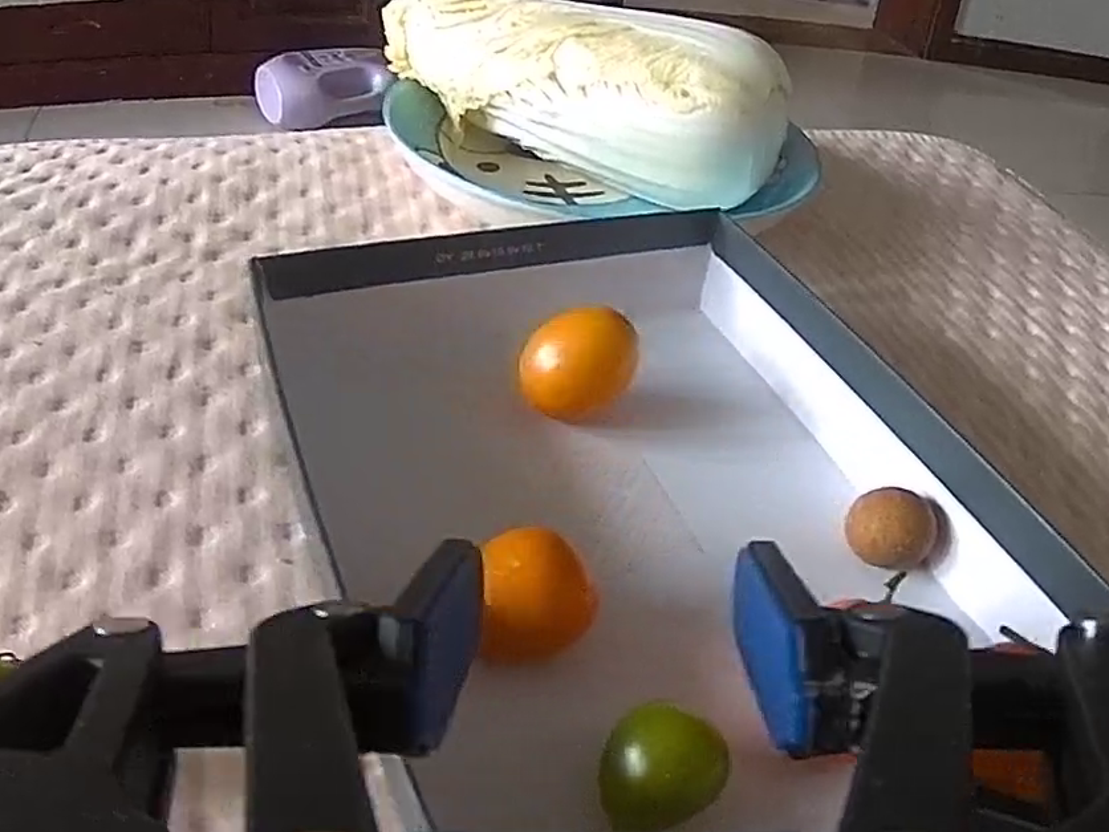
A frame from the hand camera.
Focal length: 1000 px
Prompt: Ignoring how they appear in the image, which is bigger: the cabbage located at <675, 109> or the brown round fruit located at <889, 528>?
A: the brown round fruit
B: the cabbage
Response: B

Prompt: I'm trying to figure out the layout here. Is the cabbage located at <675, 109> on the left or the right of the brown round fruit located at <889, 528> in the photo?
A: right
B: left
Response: B

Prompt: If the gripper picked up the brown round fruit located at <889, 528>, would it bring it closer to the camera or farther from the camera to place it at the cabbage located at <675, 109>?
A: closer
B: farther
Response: B

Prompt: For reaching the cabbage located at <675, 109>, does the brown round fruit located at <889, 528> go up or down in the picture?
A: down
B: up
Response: B

